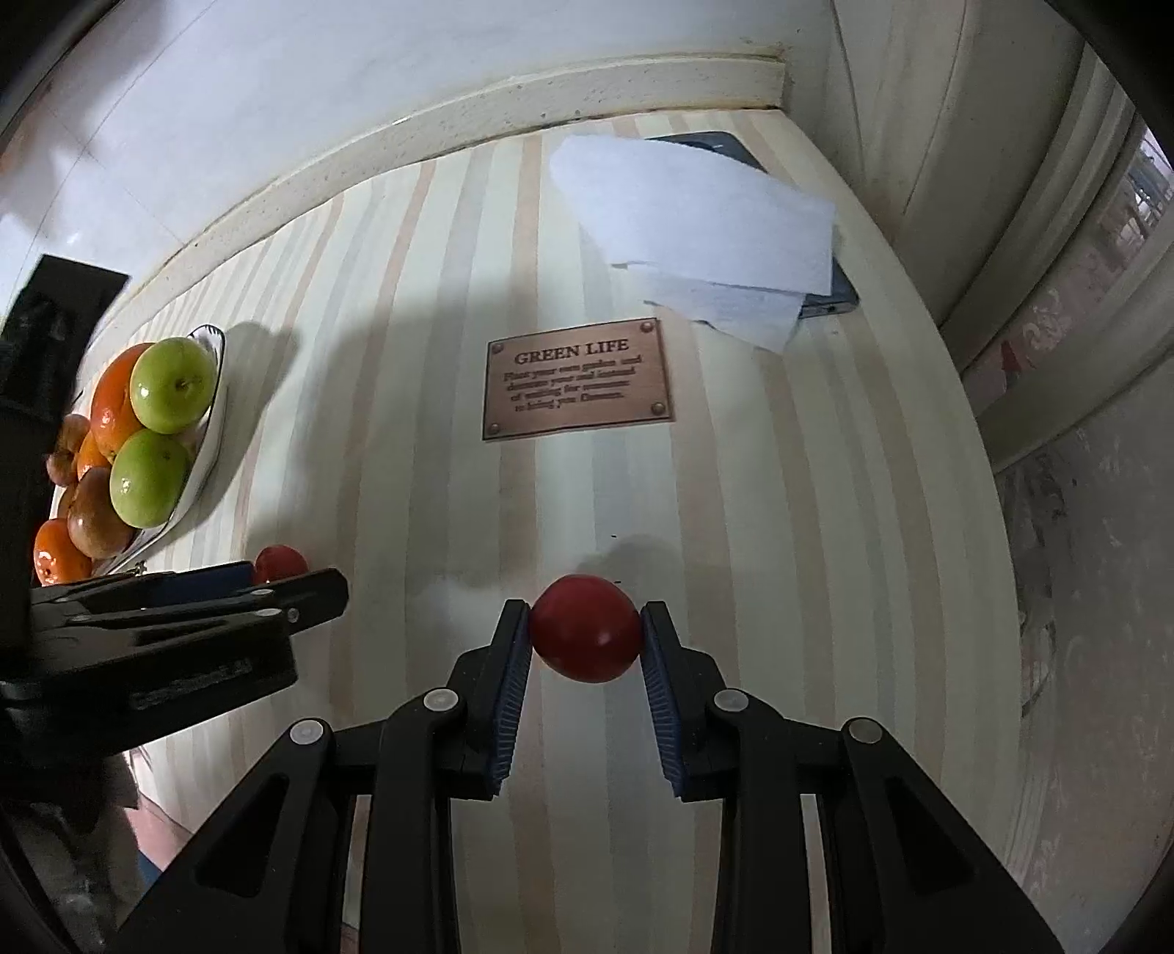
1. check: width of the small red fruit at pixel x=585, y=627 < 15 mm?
No.
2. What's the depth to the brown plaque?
170 mm.
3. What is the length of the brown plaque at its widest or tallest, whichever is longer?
71 mm.
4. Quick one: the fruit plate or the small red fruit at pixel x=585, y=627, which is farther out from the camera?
The fruit plate.
